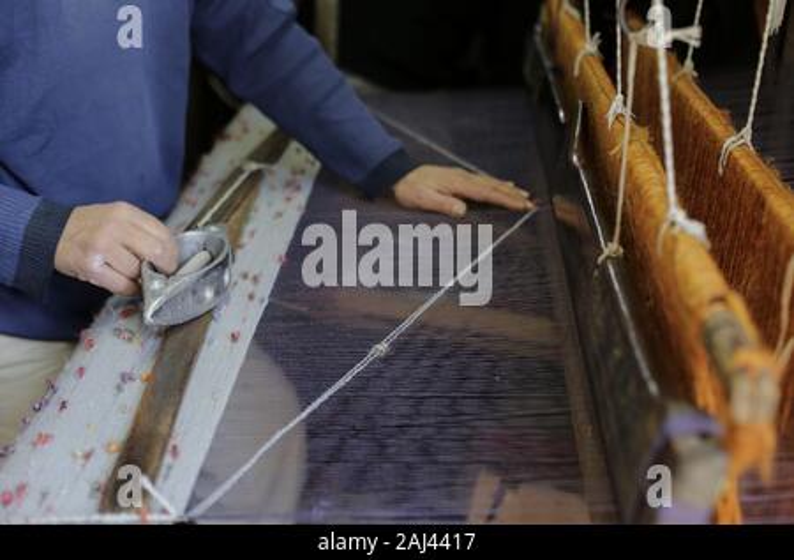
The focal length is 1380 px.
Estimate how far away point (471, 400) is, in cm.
136.5
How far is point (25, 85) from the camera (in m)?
1.56
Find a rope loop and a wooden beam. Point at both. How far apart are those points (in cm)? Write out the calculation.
Rope loop: pixel (734, 143), depth: about 143.0 cm
Wooden beam: pixel (186, 338), depth: about 146.3 cm
Gap in the image plane: about 60.8 cm
Depth gap = 146.3 - 143.0 = 3.3 cm
Straight-line distance = sqrt(gap in the image plane^2 + depth gap^2) = sqrt(60.8^2 + 3.3^2) = 60.9 cm
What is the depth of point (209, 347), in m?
1.45
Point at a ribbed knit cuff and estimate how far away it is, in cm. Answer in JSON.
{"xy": [41, 248], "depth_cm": 148.0}
